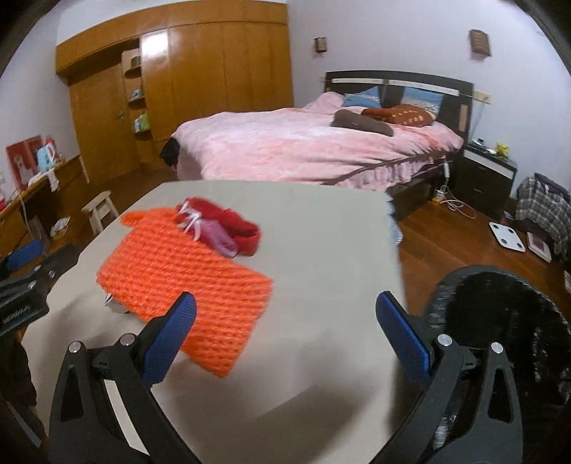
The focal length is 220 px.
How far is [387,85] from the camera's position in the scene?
1738mm

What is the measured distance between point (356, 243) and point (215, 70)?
3261 mm

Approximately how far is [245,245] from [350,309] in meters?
0.147

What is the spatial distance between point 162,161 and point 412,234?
10.221ft

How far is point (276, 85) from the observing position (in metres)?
2.913

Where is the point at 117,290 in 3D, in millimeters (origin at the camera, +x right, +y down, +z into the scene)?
(-147, 49, 144)

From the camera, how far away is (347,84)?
85.04 inches

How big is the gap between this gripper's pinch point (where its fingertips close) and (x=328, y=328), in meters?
0.092

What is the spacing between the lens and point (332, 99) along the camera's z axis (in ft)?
6.895

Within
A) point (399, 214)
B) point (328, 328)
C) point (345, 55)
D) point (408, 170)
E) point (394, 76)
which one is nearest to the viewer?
point (328, 328)

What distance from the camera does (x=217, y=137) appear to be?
726 mm

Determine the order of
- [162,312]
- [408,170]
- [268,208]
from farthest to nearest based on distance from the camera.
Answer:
[408,170] > [268,208] > [162,312]

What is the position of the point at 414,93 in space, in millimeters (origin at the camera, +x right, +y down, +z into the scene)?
(1191, -1311, 1471)

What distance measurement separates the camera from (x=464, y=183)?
1.274 meters

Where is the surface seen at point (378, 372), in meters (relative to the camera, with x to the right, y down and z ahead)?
(0.079, 0.118, 0.148)

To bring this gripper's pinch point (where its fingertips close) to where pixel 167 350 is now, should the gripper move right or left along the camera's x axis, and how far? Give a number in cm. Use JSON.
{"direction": "left", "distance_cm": 5.1}

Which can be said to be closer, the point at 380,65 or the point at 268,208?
the point at 268,208

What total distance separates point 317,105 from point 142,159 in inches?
100.29

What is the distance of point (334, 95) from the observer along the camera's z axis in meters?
2.160

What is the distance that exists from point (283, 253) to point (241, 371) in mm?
161

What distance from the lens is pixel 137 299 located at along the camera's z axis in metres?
0.149

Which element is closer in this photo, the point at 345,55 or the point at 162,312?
the point at 162,312

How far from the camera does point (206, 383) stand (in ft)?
0.488

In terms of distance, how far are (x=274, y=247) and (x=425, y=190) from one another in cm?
135.0

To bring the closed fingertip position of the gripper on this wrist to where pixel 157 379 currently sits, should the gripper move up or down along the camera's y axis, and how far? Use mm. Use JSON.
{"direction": "down", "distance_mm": 21}

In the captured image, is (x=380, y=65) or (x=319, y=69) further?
(x=319, y=69)

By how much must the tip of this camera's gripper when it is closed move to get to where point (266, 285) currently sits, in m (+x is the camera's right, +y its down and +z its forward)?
(-0.020, 0.011, 0.072)
